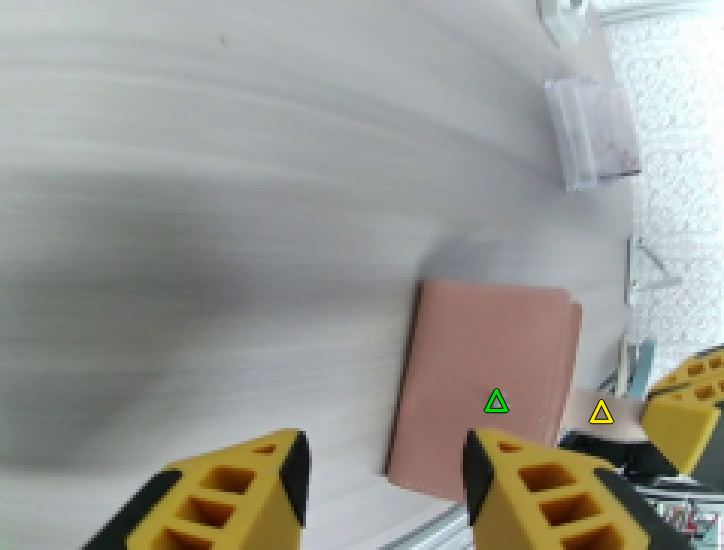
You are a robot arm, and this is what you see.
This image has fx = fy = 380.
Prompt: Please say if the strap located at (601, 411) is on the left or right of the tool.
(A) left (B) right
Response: (B)

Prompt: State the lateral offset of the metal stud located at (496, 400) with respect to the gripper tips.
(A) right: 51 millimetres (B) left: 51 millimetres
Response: (A)

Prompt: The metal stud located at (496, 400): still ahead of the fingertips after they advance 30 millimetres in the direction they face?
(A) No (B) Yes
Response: (B)

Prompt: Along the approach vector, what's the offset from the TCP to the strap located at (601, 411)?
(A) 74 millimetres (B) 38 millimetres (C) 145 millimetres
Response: (B)

